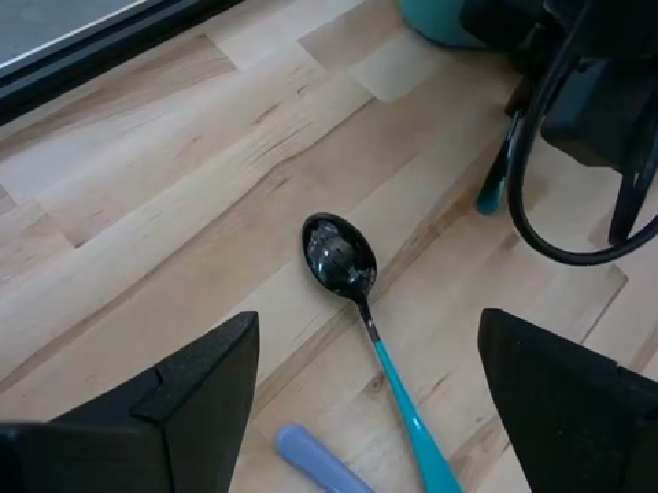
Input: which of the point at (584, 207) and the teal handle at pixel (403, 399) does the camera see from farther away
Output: The point at (584, 207)
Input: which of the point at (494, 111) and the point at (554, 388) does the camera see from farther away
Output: The point at (494, 111)
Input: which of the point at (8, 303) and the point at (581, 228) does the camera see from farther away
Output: The point at (581, 228)
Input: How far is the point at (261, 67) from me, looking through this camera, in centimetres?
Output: About 33.1 cm
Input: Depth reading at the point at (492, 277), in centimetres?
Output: About 30.8 cm
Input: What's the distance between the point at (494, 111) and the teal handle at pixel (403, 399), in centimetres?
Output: About 24.0 cm
